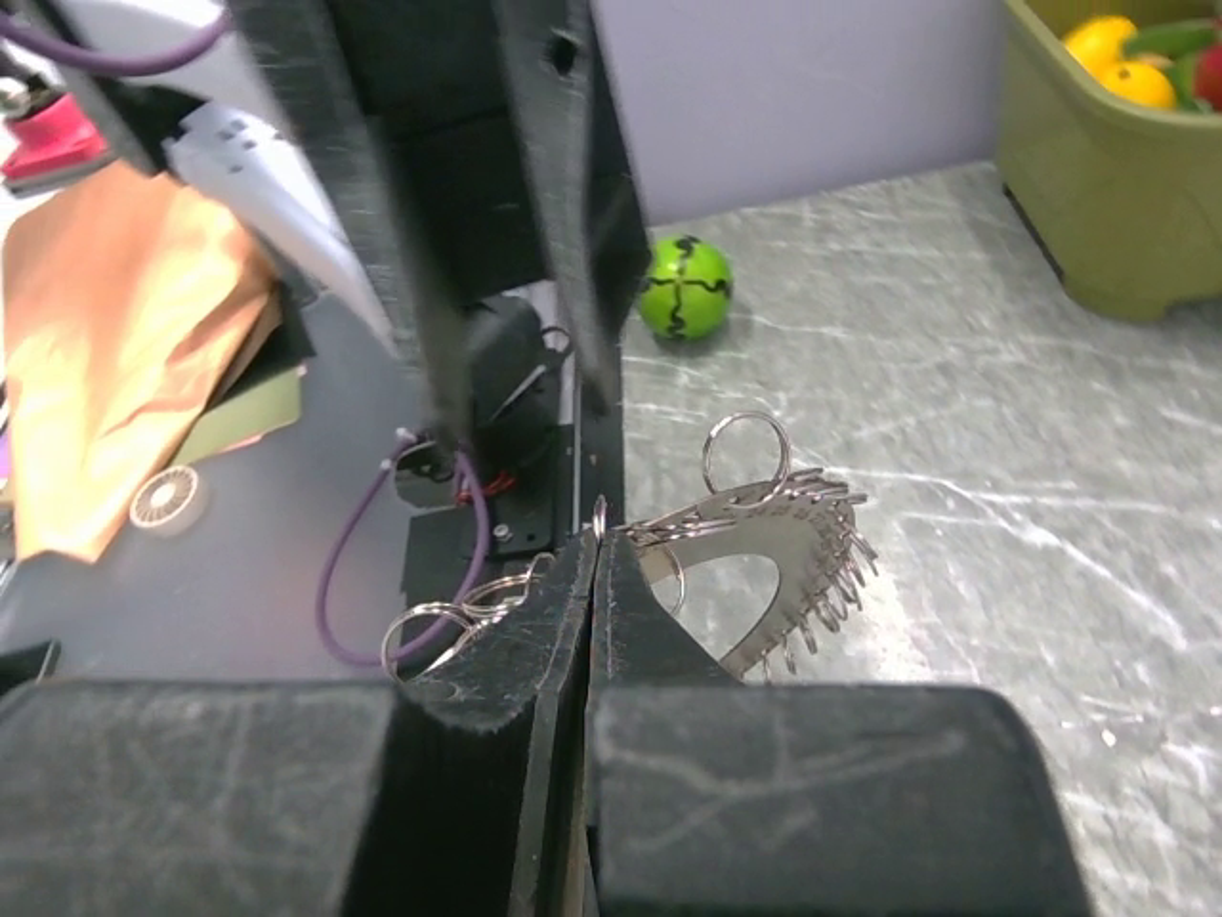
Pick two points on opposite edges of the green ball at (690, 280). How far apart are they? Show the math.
Real span ≈ 7.6 cm
Opposite edges: (675, 338), (701, 242)
Span in the image = sqrt((701 - 675)^2 + (338 - 242)^2) = 99 px
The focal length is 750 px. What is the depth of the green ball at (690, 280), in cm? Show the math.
Depth = focal length * real span / span in the image = 750 * 7.6 / 99 = 57.6 cm
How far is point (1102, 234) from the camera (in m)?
0.50
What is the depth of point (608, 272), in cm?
20.0
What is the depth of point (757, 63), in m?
0.66
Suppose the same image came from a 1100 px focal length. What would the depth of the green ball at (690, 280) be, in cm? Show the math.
Depth = focal length * real span / span in the image = 1100 * 7.6 / 99 = 84.4 cm
